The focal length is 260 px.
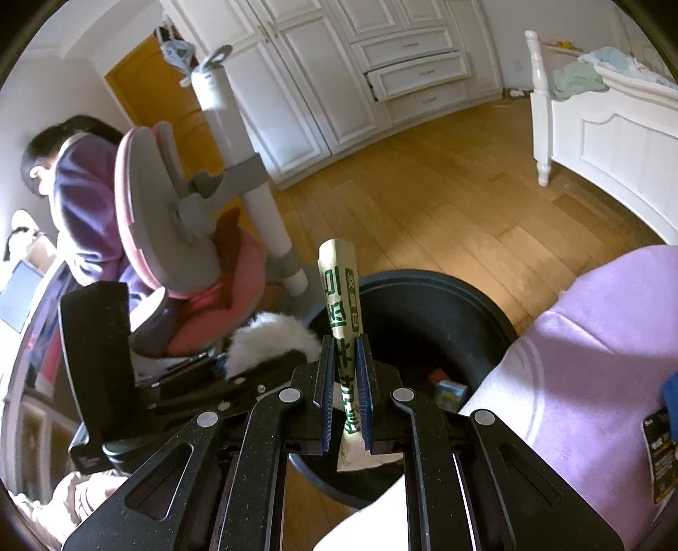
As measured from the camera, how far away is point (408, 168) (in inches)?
52.74

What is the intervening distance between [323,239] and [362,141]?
96.5 centimetres

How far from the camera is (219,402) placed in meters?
0.118

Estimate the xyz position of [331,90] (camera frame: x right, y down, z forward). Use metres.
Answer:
(-0.063, -1.253, 1.372)

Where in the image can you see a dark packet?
(661,432)

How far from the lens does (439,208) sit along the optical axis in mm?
1041

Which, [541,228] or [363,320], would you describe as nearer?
[363,320]

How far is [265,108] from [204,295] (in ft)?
4.611

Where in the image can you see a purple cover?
(593,339)

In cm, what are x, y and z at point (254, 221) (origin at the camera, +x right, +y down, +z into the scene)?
(-22.3, -16.2, 64.3)

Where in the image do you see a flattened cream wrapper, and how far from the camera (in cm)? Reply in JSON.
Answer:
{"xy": [339, 288], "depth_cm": 12.2}

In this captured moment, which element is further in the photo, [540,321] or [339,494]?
[339,494]

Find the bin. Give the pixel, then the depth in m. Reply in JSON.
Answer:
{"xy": [451, 392], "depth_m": 0.392}

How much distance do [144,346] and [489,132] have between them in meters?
2.005

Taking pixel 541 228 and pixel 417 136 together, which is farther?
pixel 417 136

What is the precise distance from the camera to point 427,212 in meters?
1.057

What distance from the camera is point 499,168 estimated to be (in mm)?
1065

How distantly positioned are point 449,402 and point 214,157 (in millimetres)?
2746

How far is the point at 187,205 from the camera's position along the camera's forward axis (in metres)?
0.444

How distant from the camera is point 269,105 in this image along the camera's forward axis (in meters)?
1.332

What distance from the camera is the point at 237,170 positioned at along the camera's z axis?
529 mm
